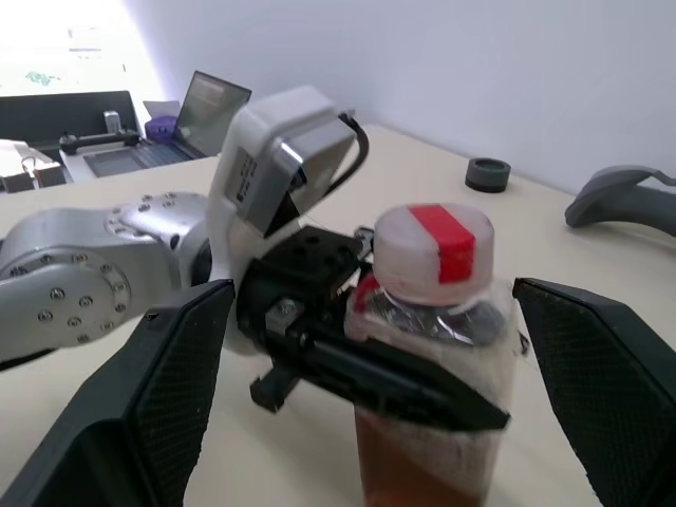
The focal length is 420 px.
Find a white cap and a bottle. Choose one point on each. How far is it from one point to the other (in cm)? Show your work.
White cap: at (433, 248), depth ≈ 11.6 cm
Bottle: at (433, 301), depth ≈ 12.5 cm
Gap in the image plane ≈ 1.6 cm
Depth gap = 12.5 - 11.6 = 0.9 cm
Distance = √(gap in the image plane² + depth gap²) = √(1.6² + 0.9²) = 1.8 cm
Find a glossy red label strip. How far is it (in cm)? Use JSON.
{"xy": [456, 242], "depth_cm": 11.6}
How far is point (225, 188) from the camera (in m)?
0.147
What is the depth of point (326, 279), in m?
0.158
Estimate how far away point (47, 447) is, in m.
0.055
